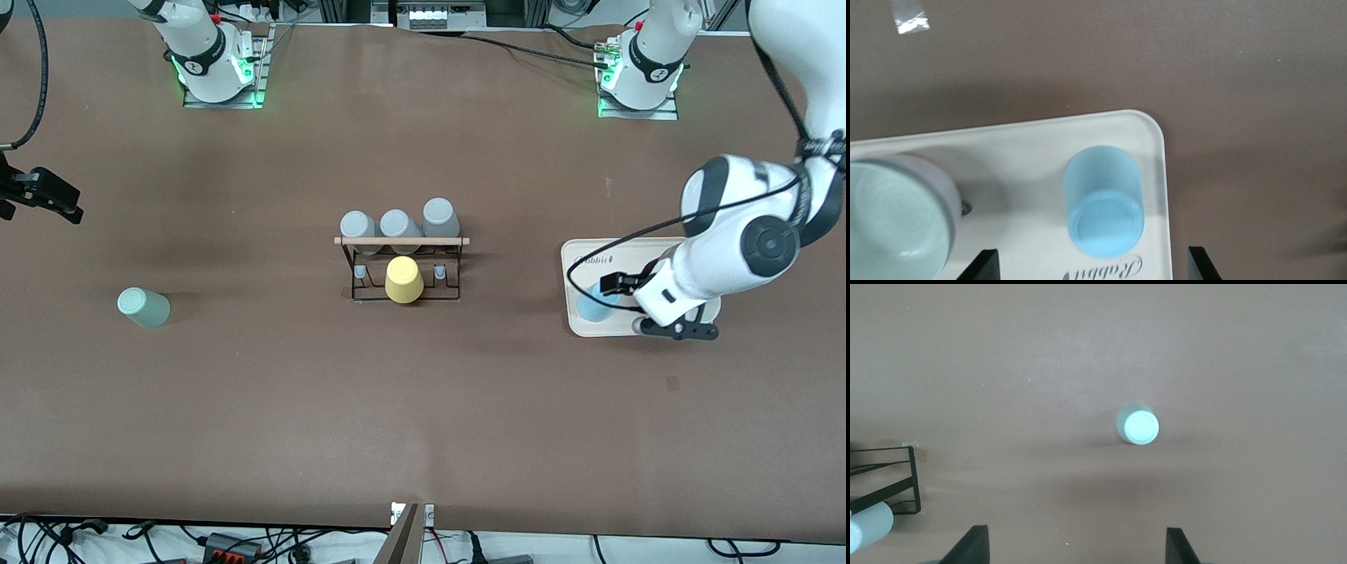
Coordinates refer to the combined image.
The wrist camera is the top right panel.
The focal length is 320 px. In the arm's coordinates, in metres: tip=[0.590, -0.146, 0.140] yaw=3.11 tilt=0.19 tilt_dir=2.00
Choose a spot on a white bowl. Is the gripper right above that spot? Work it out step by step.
White bowl: pixel (886, 235)
Spot straight below the gripper: (1093, 199)
Gap right in the picture ≈ -0.186 m
Gap up in the picture ≈ -0.057 m
Picture right, in the arm's axes = (cos(yaw), sin(yaw)) = (cos(3.11), sin(3.11)) = (-1.000, 0.032)
Picture up, in the arm's axes = (-sin(yaw), cos(yaw)) = (-0.032, -1.000)
Move = gap right × picture right + gap up × picture up = -0.186 × (-1.000, 0.032) + (-0.057) × (-0.032, -1.000) = (0.188, 0.051) m
New position = tip + move = (0.590, -0.146) + (0.188, 0.051) = (0.778, -0.095) m
Distance to move = √(0.188² + 0.051²) = 0.195 m
Lined up (within 0.02 m)? 0.195 ≥ 0.02, so no
